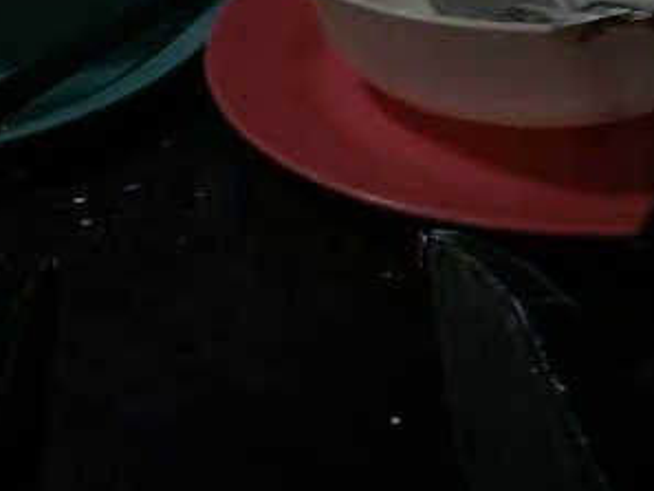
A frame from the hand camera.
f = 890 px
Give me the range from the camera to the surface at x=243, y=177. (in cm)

About 27.6 centimeters

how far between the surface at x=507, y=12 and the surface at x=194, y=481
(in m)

About 0.196 meters

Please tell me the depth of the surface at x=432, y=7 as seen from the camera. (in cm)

About 31.8 centimeters

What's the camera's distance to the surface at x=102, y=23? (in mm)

About 331 millimeters

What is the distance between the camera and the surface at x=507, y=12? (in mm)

About 309 millimeters

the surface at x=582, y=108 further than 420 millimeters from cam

No

